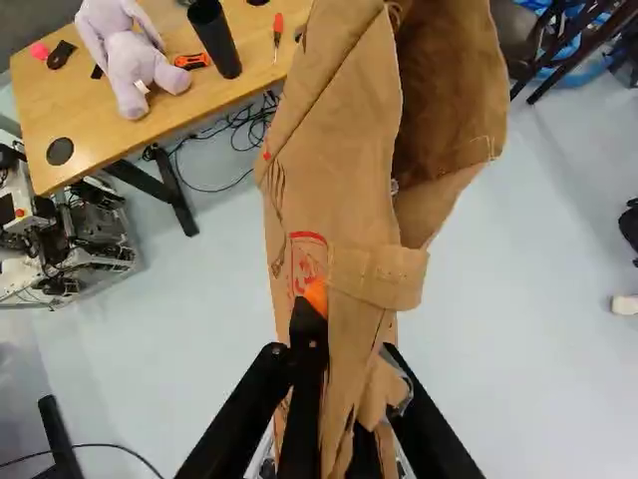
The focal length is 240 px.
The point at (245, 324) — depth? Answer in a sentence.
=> The distance between the lens and the point at (245, 324) is 4.2 feet.
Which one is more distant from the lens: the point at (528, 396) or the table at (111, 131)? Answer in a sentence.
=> Measured from the camera, the farther of the point at (528, 396) and the table at (111, 131) is the point at (528, 396).
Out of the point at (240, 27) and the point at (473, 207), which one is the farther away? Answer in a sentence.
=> For the point at (240, 27) versus the point at (473, 207), the deeper object is the point at (473, 207).
